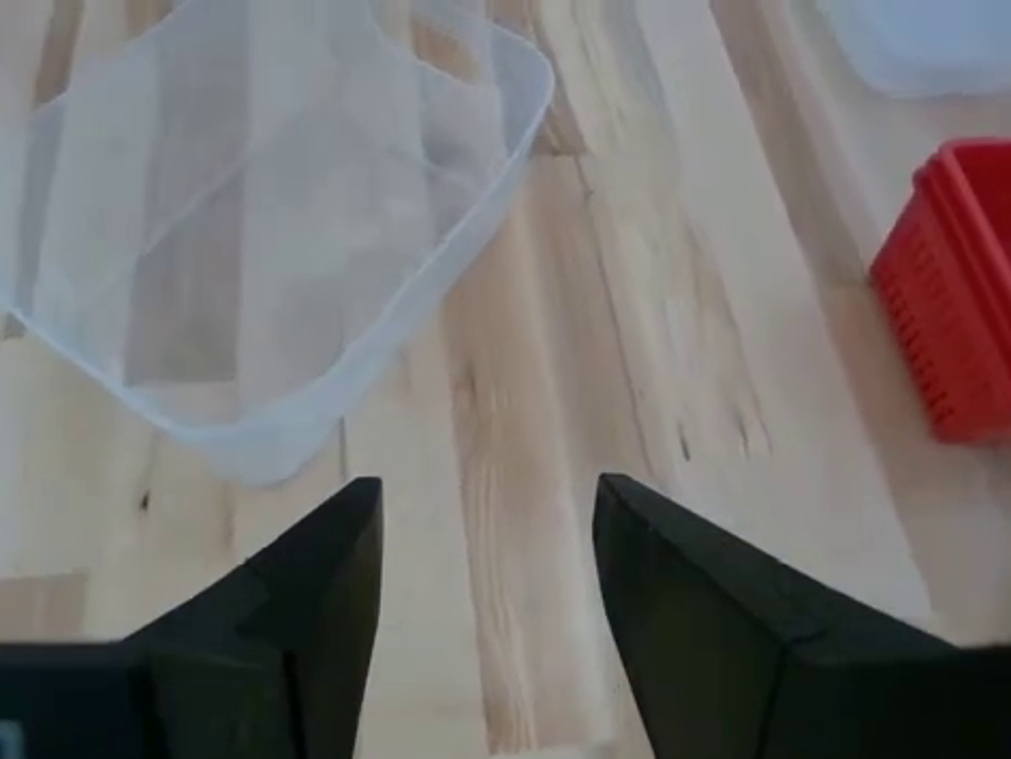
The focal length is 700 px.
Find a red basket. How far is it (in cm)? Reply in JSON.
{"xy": [986, 264], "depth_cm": 24.9}
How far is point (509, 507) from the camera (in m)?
0.273
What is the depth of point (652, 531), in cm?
8.5
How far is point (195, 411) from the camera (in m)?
0.284
